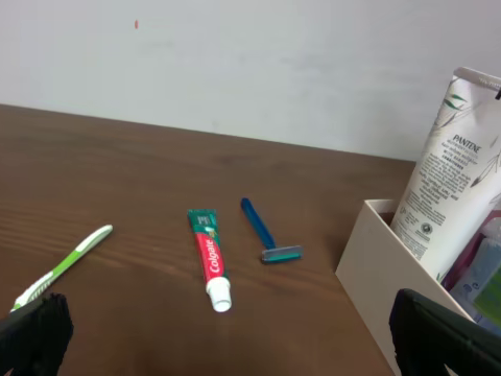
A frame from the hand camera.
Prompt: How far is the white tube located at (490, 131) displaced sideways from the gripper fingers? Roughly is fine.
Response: Right: 17 centimeters.

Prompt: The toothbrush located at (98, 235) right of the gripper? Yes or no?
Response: No.

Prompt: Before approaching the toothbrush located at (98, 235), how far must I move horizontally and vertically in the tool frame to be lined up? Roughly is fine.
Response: Left: 13 centimeters; down: 12 centimeters.

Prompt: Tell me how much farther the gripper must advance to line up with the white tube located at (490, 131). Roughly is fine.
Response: Around 13 centimeters.

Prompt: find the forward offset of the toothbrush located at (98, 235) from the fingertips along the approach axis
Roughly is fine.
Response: Around 22 centimeters.

